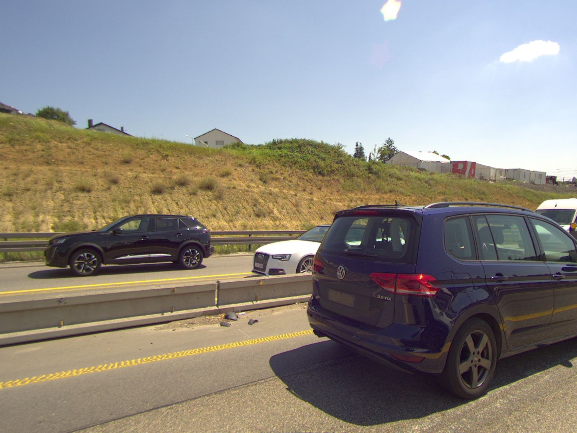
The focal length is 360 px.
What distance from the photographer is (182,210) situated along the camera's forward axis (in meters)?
18.8

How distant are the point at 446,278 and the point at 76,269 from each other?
980 centimetres

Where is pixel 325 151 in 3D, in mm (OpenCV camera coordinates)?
(3374, -5644, 31871)

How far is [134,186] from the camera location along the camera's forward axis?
1941 centimetres

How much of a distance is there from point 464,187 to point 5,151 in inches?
1443

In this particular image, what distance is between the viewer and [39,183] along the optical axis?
1701 cm

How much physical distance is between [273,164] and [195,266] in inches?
694

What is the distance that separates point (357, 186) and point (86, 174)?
18902 mm

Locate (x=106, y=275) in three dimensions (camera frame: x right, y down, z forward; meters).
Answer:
(-4.37, 1.38, 8.76)

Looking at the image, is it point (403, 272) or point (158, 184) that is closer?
point (403, 272)

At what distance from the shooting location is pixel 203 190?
2122 centimetres

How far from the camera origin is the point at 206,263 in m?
10.8

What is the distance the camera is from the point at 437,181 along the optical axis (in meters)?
35.0

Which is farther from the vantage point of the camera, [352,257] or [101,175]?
[101,175]

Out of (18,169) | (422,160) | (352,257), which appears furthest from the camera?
(422,160)

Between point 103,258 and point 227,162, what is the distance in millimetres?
16519

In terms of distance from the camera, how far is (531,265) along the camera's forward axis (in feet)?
11.7

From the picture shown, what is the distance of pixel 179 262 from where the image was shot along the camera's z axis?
1117 cm

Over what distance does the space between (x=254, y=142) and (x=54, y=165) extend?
17.9m

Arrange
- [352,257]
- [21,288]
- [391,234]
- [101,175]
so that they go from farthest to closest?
[101,175] → [21,288] → [391,234] → [352,257]

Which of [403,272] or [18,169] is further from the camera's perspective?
[18,169]

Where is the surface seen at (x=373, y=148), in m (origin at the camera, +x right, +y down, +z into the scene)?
(7.73, -5.94, 32.05)

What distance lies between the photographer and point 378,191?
2922cm
